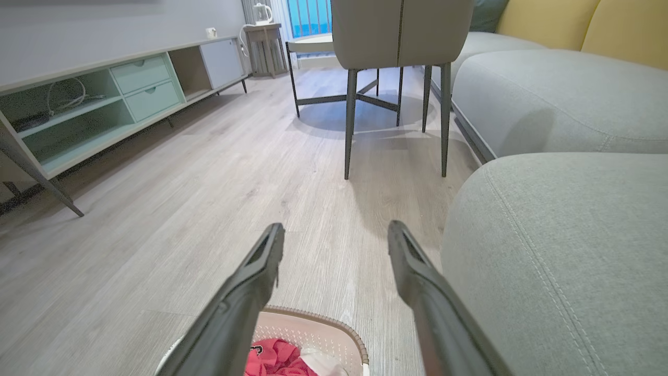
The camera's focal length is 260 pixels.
Q: From the camera's viewpoint, is the spot at pixel 469,255 closer in than the spot at pixel 367,245?
A: Yes.
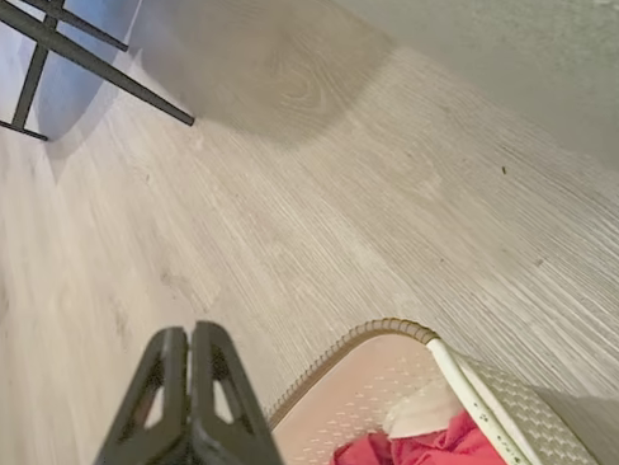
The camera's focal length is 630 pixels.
Q: From the camera's viewpoint, is the spot at pixel 374,394 closer in than the spot at pixel 240,253?
A: Yes.
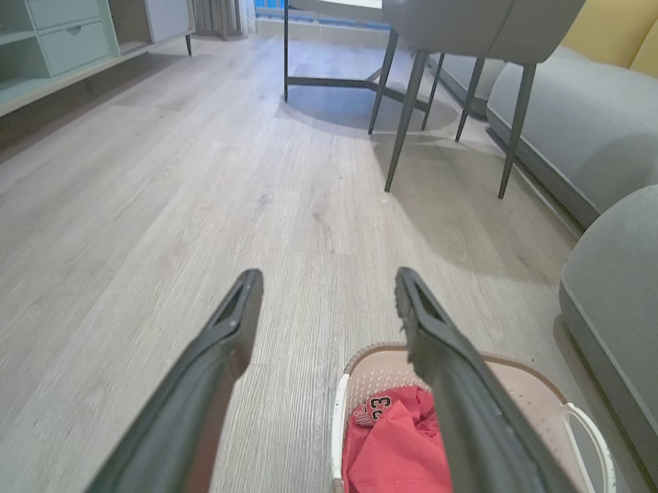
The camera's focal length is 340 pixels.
Q: From the camera's viewpoint, is the spot at pixel 161,127 closer in than the spot at pixel 269,109?
A: Yes.
